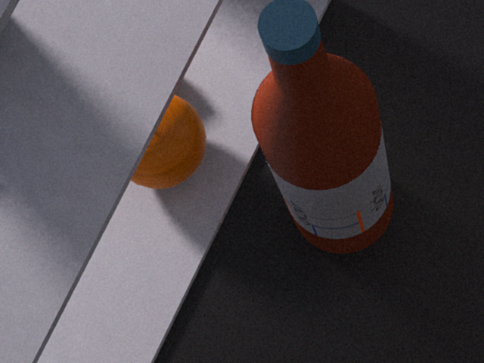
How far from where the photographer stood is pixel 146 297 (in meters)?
0.827

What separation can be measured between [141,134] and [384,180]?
0.180m

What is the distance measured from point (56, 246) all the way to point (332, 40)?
1.091 feet

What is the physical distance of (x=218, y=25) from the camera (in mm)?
890

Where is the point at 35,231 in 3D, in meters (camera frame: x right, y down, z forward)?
(-0.121, 0.029, 0.643)

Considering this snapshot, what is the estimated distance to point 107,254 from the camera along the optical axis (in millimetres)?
844

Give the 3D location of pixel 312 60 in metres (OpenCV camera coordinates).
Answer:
(0.036, -0.062, 0.566)

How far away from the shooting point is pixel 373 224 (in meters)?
0.780

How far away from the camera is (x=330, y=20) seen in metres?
0.881

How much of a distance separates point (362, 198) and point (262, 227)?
0.450 ft

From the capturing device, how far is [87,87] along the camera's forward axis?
2.190 ft

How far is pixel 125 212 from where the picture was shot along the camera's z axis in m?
0.852

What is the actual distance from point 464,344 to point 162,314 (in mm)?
221

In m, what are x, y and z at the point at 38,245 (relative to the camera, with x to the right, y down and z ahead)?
(-0.118, 0.037, 0.640)

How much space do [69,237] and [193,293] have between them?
0.207 meters

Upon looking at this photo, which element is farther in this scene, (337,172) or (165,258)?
(165,258)

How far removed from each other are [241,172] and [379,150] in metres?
0.184

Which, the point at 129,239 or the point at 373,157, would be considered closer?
the point at 373,157

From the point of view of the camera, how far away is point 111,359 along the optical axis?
2.678ft

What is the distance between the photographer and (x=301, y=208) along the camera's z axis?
2.394 ft
